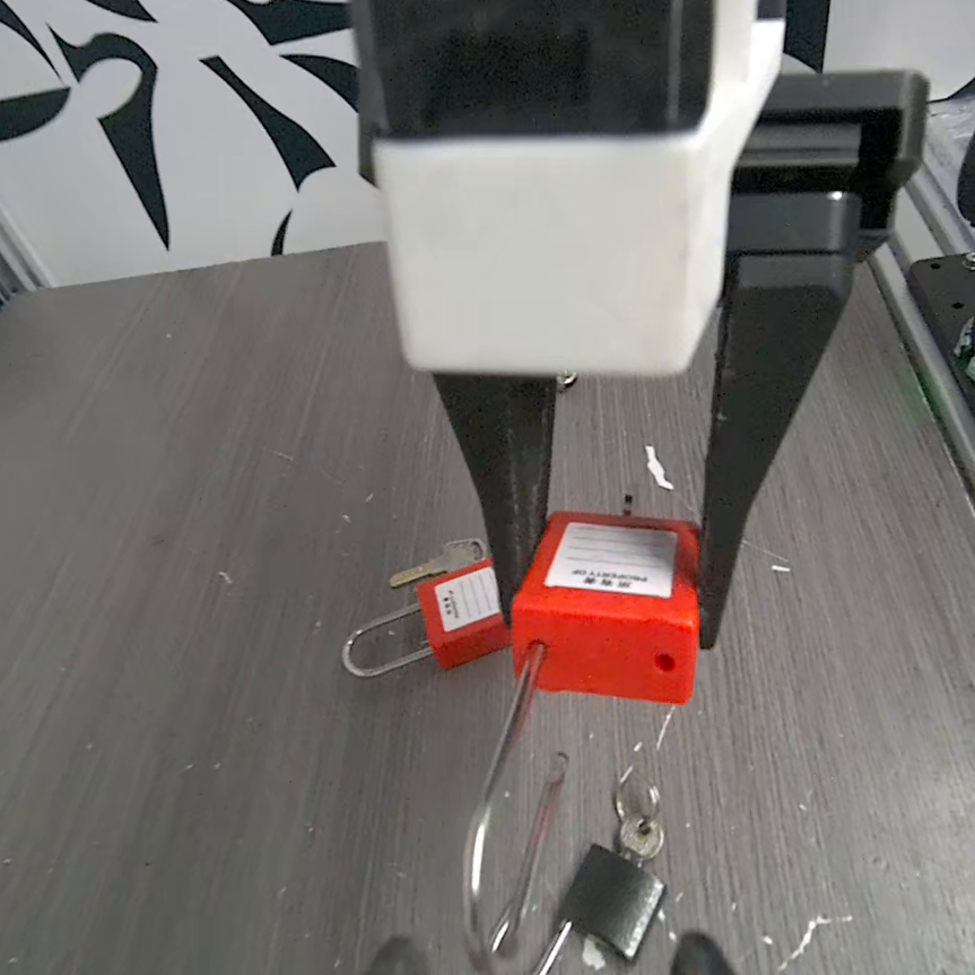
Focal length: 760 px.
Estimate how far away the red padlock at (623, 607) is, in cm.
15.6
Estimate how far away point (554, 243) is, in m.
0.067
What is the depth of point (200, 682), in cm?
38.3
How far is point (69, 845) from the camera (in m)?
0.338
